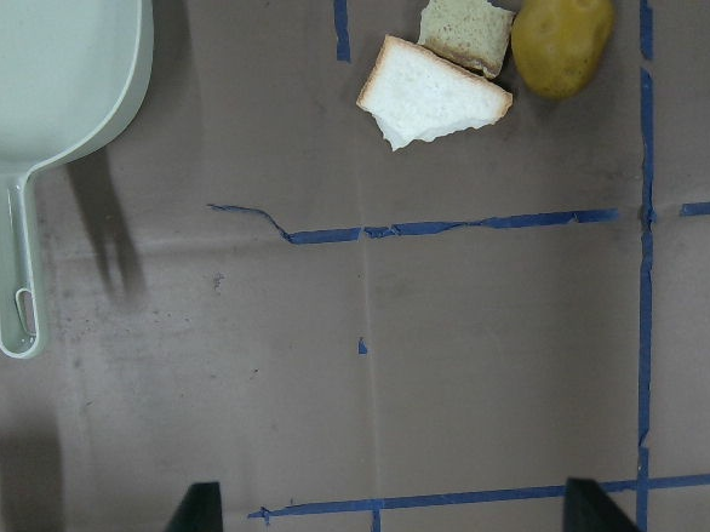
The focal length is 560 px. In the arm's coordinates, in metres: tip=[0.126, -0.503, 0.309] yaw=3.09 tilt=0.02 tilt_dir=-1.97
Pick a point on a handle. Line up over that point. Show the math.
Handle: at (16, 266)
Spot straight below the gripper: (361, 325)
Offset right in the image ≈ -0.241 m
Offset up in the image ≈ 0.060 m
Image right, in the arm's axes = (cos(yaw), sin(yaw)) = (cos(3.09), sin(3.09)) = (-0.999, 0.052)
Image up, in the arm's axes = (-sin(yaw), cos(yaw)) = (-0.052, -0.999)
Move = offset right · image right + offset up · image up = -0.241 · (-0.999, 0.052) + 0.060 · (-0.052, -0.999) = (0.238, -0.072) m
New position = tip + move = (0.126, -0.503) + (0.238, -0.072) = (0.364, -0.575) m
Distance to move = √(0.238² + (-0.072)²) = 0.249 m
Lined up already (within 0.02 m)? 0.249 ≥ 0.02, so no
